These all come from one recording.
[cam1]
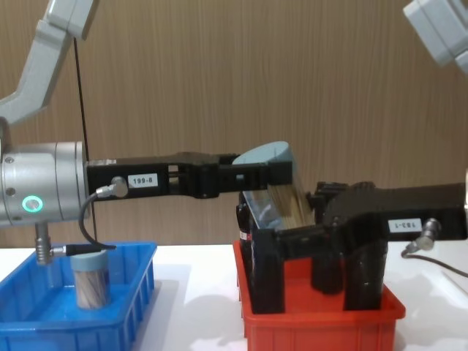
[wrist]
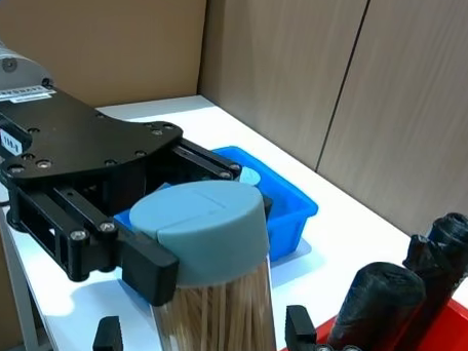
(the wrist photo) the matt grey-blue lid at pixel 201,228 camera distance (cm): 12.8
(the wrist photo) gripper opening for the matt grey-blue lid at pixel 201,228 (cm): 3.9
